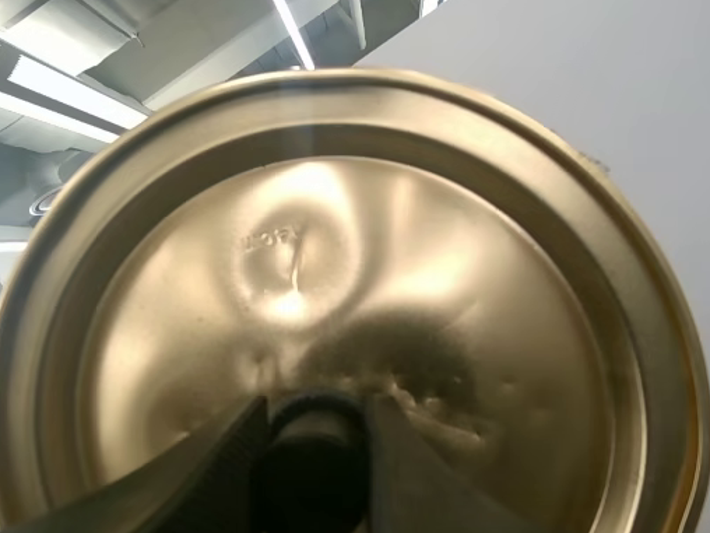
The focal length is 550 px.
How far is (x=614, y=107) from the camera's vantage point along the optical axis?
305 millimetres

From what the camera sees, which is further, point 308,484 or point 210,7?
point 210,7

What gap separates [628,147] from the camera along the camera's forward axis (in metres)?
0.30

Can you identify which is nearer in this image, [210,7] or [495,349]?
[495,349]

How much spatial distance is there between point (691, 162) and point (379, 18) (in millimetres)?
2574

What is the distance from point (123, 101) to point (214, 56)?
520mm

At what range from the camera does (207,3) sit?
1977 mm

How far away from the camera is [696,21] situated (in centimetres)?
30.7

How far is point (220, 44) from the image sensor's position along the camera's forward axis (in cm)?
218.6

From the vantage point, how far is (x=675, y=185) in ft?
1.00

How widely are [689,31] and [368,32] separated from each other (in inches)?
99.18

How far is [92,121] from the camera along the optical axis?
1787mm

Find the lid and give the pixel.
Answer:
[338, 258]

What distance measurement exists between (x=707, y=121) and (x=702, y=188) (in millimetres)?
38

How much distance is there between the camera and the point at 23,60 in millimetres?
1520

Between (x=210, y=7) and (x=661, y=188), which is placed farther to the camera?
(x=210, y=7)

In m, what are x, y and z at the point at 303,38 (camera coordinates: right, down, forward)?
(-0.226, -1.017, 2.459)

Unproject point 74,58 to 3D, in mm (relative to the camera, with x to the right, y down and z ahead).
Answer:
(-950, -707, 1886)
